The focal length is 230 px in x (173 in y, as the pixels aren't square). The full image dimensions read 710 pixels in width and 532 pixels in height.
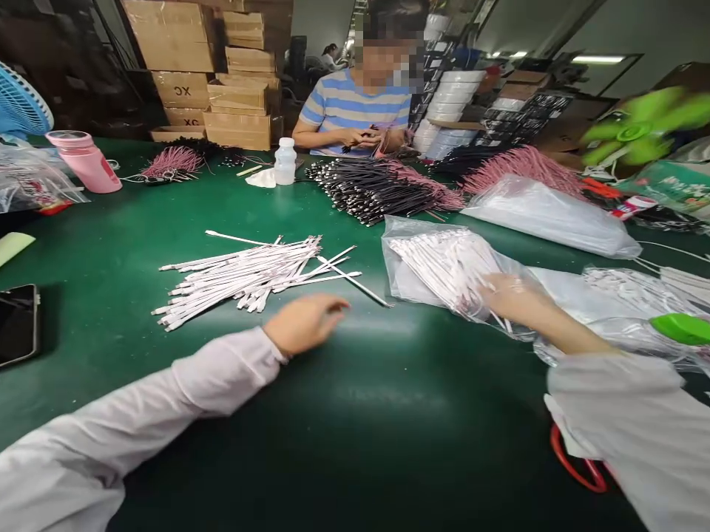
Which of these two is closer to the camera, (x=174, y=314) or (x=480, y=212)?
(x=174, y=314)

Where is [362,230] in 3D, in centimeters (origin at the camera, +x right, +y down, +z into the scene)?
(1.6, -12.7, 67.0)

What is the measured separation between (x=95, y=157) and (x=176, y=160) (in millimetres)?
266

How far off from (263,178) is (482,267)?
73.9cm

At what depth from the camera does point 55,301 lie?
292 mm

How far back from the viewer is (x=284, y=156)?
2.300 feet

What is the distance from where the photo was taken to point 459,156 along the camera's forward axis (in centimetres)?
118.9

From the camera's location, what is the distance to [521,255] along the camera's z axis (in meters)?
0.821

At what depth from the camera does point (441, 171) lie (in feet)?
3.764

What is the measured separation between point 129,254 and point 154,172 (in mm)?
475

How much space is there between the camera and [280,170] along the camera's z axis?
0.731 metres

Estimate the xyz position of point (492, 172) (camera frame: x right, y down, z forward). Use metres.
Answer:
(0.551, -0.520, 1.175)

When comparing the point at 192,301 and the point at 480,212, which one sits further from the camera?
the point at 480,212

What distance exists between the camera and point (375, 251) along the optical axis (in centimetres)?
60.2

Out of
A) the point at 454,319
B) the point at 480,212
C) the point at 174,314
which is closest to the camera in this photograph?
the point at 174,314

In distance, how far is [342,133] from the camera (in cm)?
117.3

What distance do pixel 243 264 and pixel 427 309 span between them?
376 millimetres

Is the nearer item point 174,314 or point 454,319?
point 174,314

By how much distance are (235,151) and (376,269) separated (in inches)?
37.65

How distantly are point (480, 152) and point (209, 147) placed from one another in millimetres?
1171

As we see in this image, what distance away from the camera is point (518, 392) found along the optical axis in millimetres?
413

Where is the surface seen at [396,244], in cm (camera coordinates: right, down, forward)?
(9.5, -7.2, 63.2)

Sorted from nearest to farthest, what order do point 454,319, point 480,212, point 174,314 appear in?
point 174,314
point 454,319
point 480,212
